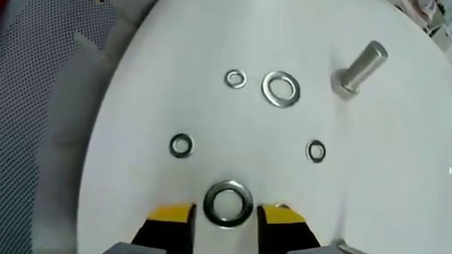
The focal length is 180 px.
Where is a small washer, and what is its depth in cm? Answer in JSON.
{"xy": [179, 153], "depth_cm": 13.7}
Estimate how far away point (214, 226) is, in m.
0.12
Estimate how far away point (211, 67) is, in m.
0.16
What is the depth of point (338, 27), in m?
0.18
